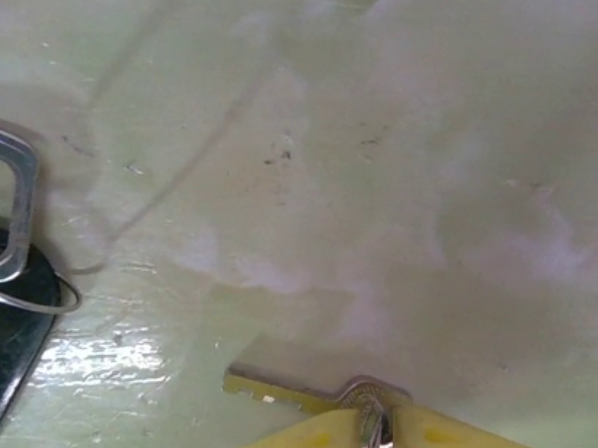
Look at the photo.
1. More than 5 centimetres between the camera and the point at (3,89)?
Yes.
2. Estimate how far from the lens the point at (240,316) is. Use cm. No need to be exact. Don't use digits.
Ten centimetres.
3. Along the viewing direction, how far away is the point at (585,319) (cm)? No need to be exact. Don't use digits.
Ten centimetres.
